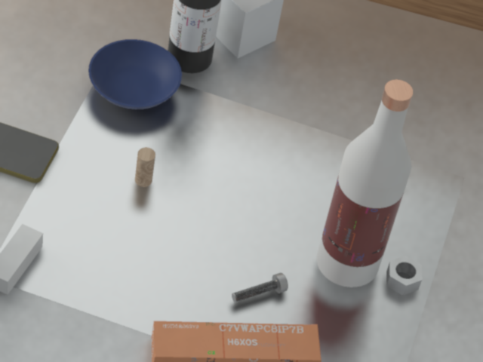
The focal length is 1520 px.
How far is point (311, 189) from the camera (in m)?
1.89
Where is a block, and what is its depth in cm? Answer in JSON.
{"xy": [18, 256], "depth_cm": 173.6}
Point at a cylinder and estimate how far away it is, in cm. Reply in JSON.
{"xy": [145, 167], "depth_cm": 182.9}
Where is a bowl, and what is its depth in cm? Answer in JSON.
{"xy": [134, 73], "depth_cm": 197.1}
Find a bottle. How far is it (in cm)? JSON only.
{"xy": [367, 194], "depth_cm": 166.9}
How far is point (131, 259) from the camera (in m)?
1.78
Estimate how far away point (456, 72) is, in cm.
205.3
